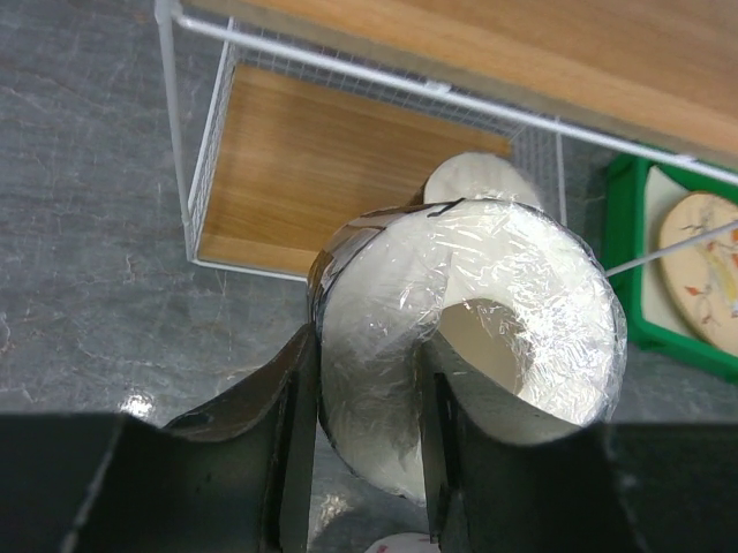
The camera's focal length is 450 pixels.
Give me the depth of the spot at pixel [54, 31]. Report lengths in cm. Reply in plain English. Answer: The camera is separated from the spot at pixel [54, 31] by 37.5 cm.
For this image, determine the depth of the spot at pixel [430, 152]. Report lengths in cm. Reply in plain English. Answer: The spot at pixel [430, 152] is at a depth of 45.2 cm.
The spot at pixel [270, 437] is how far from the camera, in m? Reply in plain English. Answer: The spot at pixel [270, 437] lies at roughly 0.065 m from the camera.
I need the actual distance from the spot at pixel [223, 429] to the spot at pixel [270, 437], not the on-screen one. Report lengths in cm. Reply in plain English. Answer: The Euclidean distance from the spot at pixel [223, 429] to the spot at pixel [270, 437] measures 0.8 cm.
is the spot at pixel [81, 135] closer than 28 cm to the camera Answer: No.
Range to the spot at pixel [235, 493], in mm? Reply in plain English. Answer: Measured from the camera, the spot at pixel [235, 493] is 53 mm away.
